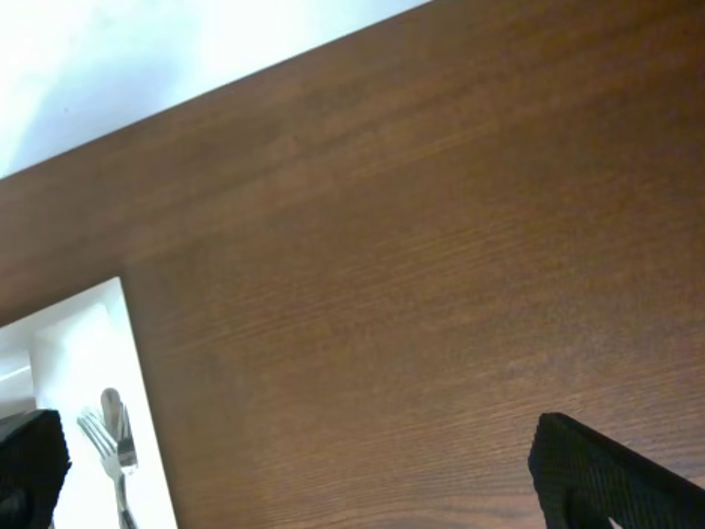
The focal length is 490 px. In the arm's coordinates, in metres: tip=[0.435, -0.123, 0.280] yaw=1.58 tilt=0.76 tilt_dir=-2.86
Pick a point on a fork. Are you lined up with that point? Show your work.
Fork: pixel (89, 421)
Where the gripper would land if it went straight down: (390, 415)
Error right in the picture ≈ -0.251 m
Error up in the picture ≈ -0.009 m
Picture right, in the arm's axes = (cos(yaw), sin(yaw)) = (cos(1.58), sin(1.58)) = (-0.009, 1.000)
Picture up, in the arm's axes = (-sin(yaw), cos(yaw)) = (-1.000, -0.009)
Move = error right × picture right + error up × picture up = -0.251 × (-0.009, 1.000) + (-0.009) × (-1.000, -0.009) = (0.011, -0.251) m
New position = tip + move = (0.435, -0.123) + (0.011, -0.251) = (0.446, -0.374) m
Distance to move = √(0.011² + (-0.251)²) = 0.251 m
Lined up (within 0.02 m)? 0.251 ≥ 0.02, so no
